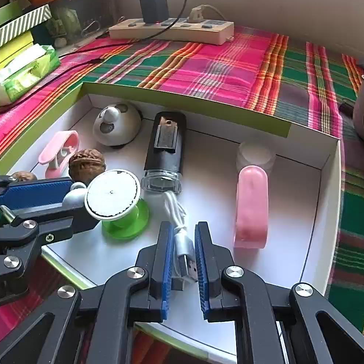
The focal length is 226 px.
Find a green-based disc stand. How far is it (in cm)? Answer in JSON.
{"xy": [113, 199], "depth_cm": 11.9}
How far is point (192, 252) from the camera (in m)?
0.112
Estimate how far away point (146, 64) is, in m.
0.295
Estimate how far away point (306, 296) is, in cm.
6.1
